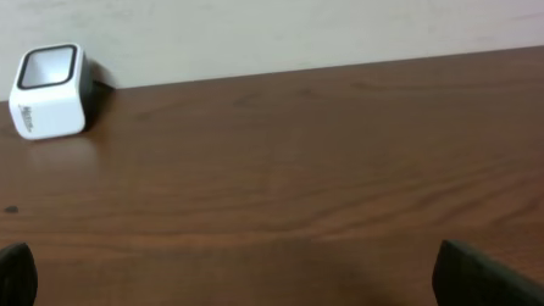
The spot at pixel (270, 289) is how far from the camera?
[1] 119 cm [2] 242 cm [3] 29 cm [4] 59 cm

3

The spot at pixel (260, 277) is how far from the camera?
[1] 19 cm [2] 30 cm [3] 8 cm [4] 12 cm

2

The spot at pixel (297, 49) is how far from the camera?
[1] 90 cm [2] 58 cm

2

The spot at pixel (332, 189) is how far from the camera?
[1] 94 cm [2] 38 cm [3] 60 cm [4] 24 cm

2

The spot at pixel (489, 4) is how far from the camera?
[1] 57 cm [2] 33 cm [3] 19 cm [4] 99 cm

1

